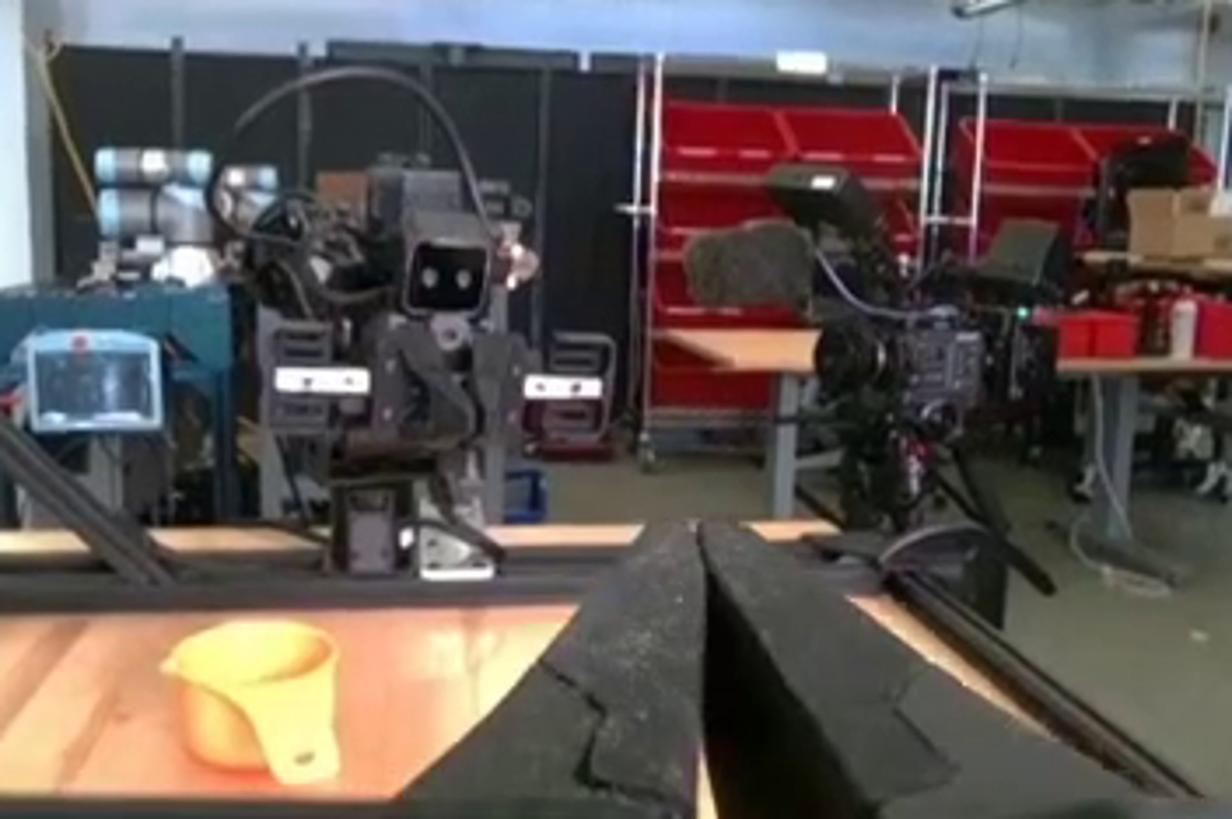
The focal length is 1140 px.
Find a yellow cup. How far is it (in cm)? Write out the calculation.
Location: (257, 666)
Opposite edges: (183, 701), (334, 701)
Size in pixels = 334 − 183 = 151 px
Actual size ≈ 7.5 cm
Distance = focal length × actual size ÷ size in pixels = 1140 × 7.5 ÷ 151 = 56.6 cm
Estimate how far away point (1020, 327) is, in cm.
155.1
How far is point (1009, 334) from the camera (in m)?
1.561
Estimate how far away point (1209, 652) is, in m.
2.557
